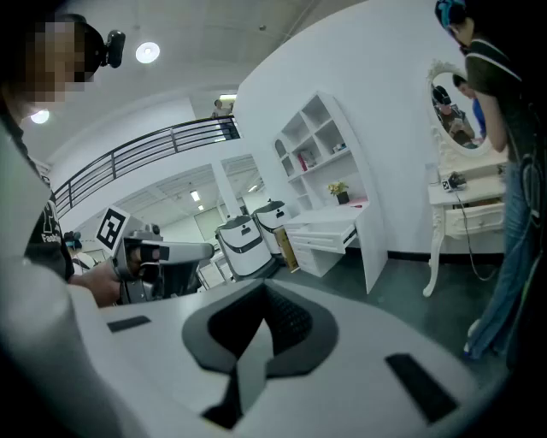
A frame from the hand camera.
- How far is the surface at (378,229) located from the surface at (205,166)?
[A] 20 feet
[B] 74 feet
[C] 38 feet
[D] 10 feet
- [D] 10 feet
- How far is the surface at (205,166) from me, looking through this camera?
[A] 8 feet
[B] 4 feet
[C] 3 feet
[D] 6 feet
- [A] 8 feet
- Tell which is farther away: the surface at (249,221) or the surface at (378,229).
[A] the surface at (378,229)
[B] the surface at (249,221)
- [B] the surface at (249,221)
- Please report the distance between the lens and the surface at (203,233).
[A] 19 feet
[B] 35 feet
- [A] 19 feet
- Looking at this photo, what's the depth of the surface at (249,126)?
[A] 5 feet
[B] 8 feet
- [B] 8 feet
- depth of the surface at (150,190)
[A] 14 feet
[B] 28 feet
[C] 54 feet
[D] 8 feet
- [D] 8 feet
